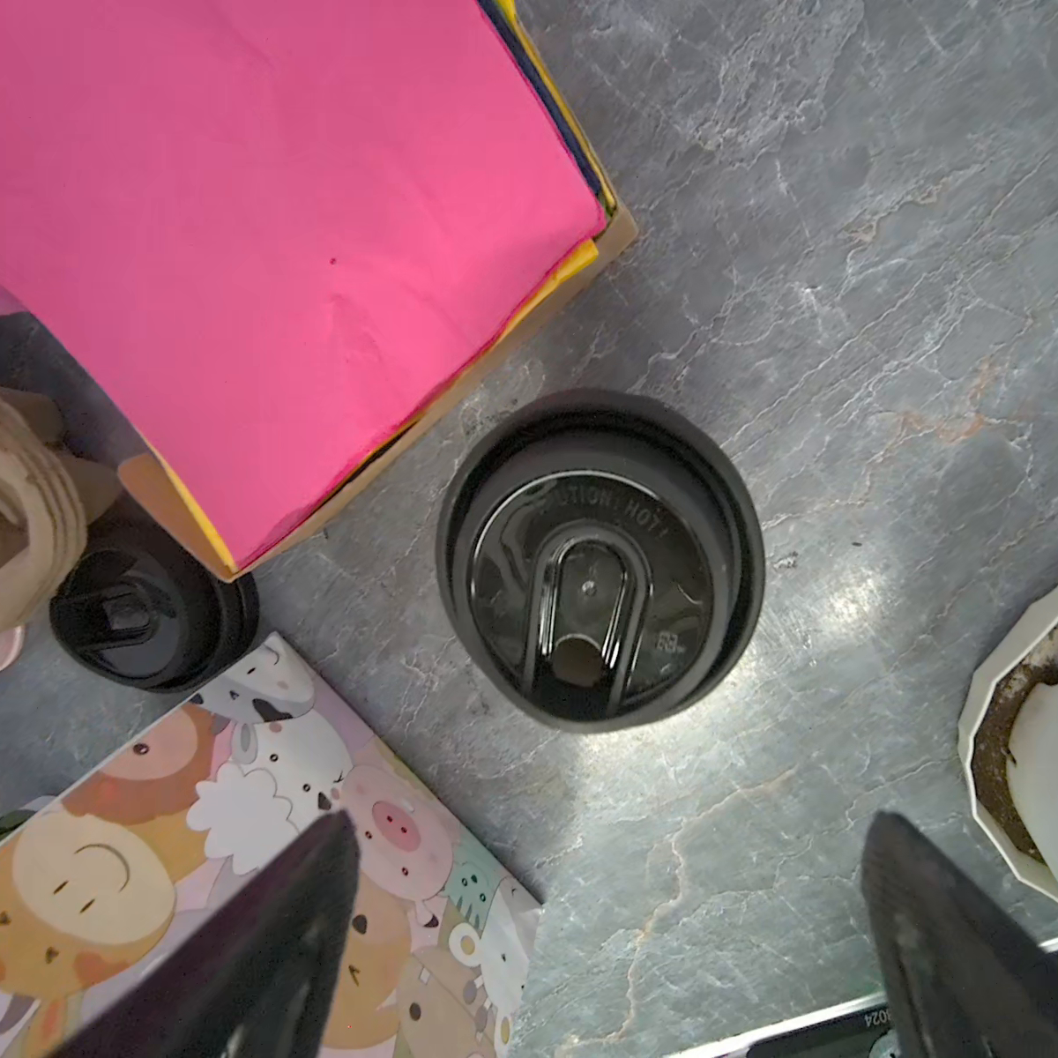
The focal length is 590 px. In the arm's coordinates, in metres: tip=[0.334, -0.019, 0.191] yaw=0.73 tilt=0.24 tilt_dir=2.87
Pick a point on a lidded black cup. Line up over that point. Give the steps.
Lidded black cup: at (600, 557)
Where the gripper would land: (636, 668)
Gap right in the image ≈ -0.009 m
Gap up in the image ≈ 0.026 m
Image right, in the arm's axes = (cos(yaw), sin(yaw)) = (cos(0.73), sin(0.73)) = (0.745, 0.667)
Image up, in the arm's axes = (-sin(yaw), cos(yaw)) = (-0.667, 0.745)
Move = gap right × image right + gap up × image up = -0.009 × (0.745, 0.667) + 0.026 × (-0.667, 0.745) = (-0.024, 0.013) m
Target = tip + move = (0.334, -0.019) + (-0.024, 0.013) = (0.310, -0.006) m
Length of the move = √((-0.024)² + 0.013²) = 0.027 m
Lined up before moving (within 0.02 m)? 0.027 ≥ 0.02, so no
